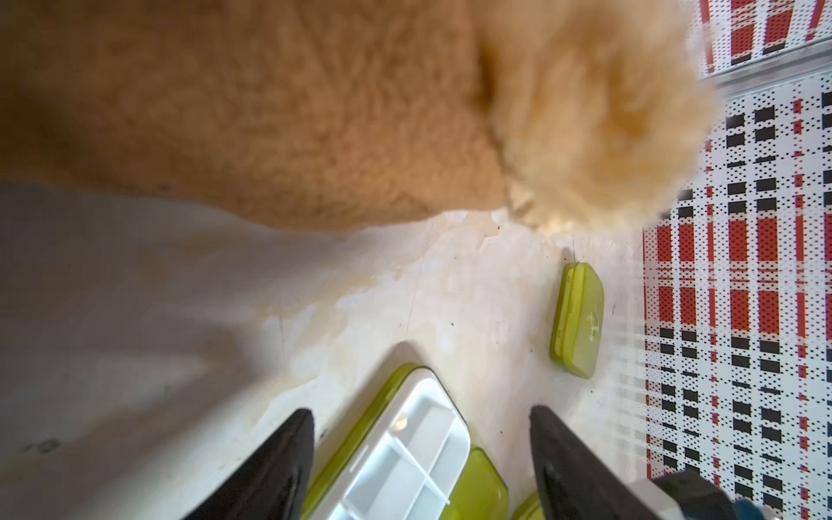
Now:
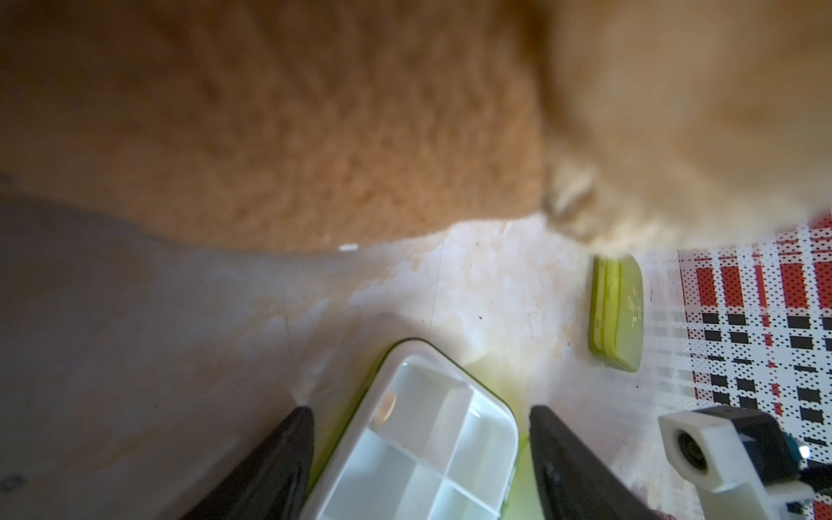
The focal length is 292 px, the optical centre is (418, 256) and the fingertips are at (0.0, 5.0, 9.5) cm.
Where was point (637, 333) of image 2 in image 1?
[594, 344]
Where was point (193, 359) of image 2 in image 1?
[200, 351]
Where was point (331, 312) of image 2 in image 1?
[320, 314]
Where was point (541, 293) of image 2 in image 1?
[509, 303]
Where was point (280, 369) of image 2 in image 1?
[273, 363]
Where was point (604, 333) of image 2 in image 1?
[563, 343]
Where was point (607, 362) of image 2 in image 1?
[565, 369]
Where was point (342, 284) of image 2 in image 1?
[331, 289]
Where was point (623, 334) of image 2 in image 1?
[581, 345]
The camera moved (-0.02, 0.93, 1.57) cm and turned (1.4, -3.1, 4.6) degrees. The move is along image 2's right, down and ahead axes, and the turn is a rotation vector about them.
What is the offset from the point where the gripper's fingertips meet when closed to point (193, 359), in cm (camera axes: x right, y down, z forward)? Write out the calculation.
In image 1: (200, 351)
Lens distortion: small
Corrected for the turn = (200, 351) rotated by (-1.4, 3.1, -4.6) degrees = (230, 371)
Parallax in x = 230 - 193 = 37 px
Pixels from centre = 230 - 418 = -188 px
Depth = (focal length * move right - pixels from centre * move ahead) / parallax = (292 * (-0.02) - (-188) * 1.57) / 37 = (-5.84 - (-295.16)) / 37 = 289.32 / 37 = 7.8 cm
Right of the camera ≈ -6.0 cm
Down from the camera ≈ 2.6 cm
From the fingertips = (right, down, depth) - fingertips = (-6.0, 2.6, 7.8) - (0.0, 5.0, 9.5) = (-6.0, -2.4, -1.7) cm
Is that point where the fingertips would close? no
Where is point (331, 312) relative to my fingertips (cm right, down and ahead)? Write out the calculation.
In image 1: (320, 314)
Lens distortion: small
Corrected for the turn = (320, 314) rotated by (-1.4, 3.1, -4.6) degrees = (342, 327)
Parallax in y = 327 - 312 = 15 px
Pixels from centre = 327 - 256 = 71 px
Depth = (focal length * move down - pixels from centre * move ahead) / parallax = (292 * 0.93 - 71 * 1.57) / 15 = (271.56 - 111.47) / 15 = 160.09 / 15 = 10.7 cm
Right of the camera ≈ -3.2 cm
Down from the camera ≈ 1.9 cm
From the fingertips = (right, down, depth) - fingertips = (-3.2, 1.9, 10.7) - (0.0, 5.0, 9.5) = (-3.2, -3.1, 1.2) cm
Is that point where the fingertips would close? no
